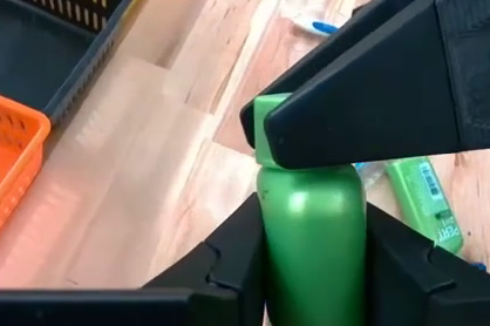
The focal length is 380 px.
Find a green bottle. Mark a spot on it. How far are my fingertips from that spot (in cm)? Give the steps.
Where the fingertips would meet: pixel (308, 219), depth ≈ 11.0 cm
Green bottle: pixel (313, 203), depth ≈ 7.7 cm
Forward = object depth - fingertip depth = 7.7 - 11.0 = -3.3 cm
Right of the fingertips ≈ -0.2 cm
Down from the fingertips ≈ -0.9 cm
Straight-line distance = √(forward² + right² + down²) = √((-3.3)² + (-0.2)² + (-0.9)²) = 3.4 cm
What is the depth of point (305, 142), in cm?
7.6
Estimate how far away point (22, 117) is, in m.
0.209
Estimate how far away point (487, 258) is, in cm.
32.5
